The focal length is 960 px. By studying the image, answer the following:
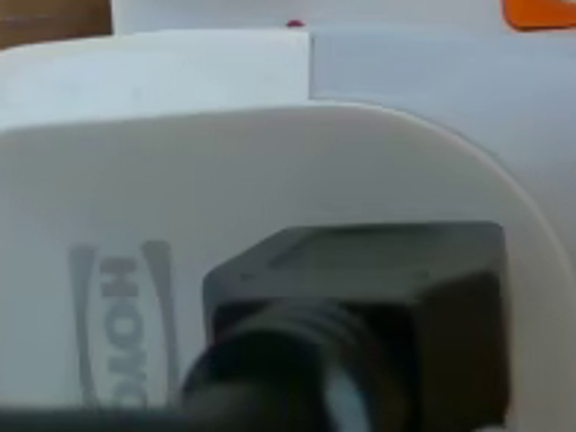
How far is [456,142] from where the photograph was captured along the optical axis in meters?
0.073

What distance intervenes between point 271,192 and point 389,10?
38 millimetres

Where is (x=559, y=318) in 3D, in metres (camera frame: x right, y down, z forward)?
(0.019, 0.007, 0.074)

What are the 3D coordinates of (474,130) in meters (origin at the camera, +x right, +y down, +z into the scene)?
(0.013, -0.006, 0.074)

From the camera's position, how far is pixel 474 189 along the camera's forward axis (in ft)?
0.240

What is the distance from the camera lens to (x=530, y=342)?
0.244 feet

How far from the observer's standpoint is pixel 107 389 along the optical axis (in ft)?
0.257

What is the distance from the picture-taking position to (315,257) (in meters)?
0.059

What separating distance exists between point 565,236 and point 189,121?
0.093 ft

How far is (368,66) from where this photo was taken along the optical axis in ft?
0.254

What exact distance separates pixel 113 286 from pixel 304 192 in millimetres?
17

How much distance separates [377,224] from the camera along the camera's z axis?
0.073 m

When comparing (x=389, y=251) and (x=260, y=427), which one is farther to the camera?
(x=389, y=251)

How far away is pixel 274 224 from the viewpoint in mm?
74

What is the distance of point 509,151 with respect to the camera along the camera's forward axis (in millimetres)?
74

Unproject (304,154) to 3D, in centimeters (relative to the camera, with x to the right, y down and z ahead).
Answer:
(0.1, -0.5, 7.4)

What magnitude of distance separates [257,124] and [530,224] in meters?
0.021
